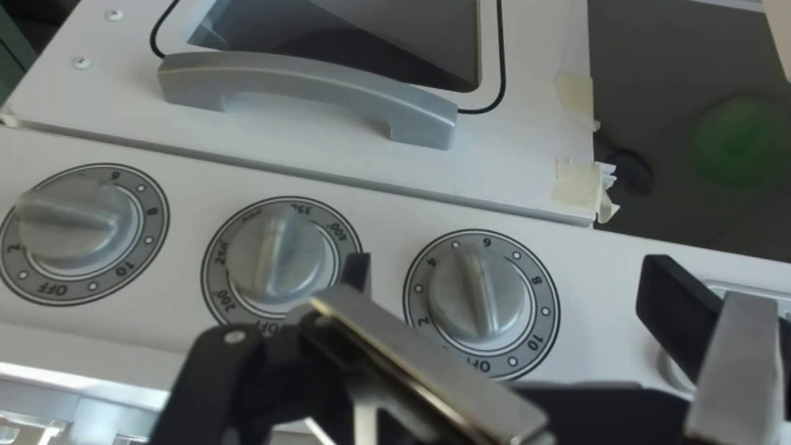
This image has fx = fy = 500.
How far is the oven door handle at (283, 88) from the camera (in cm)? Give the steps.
True span ≈ 12.2 cm
Endpoints: (159, 67), (456, 118)
Span in the image = sqrt((456 - 159)^2 + (118 - 67)^2) = 301 px
Depth = focal length * true span / span in the image = 500 * 12.2 / 301 = 20.3 cm
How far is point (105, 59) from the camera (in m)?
0.227
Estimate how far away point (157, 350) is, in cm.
16.8
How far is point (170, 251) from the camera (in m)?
0.185
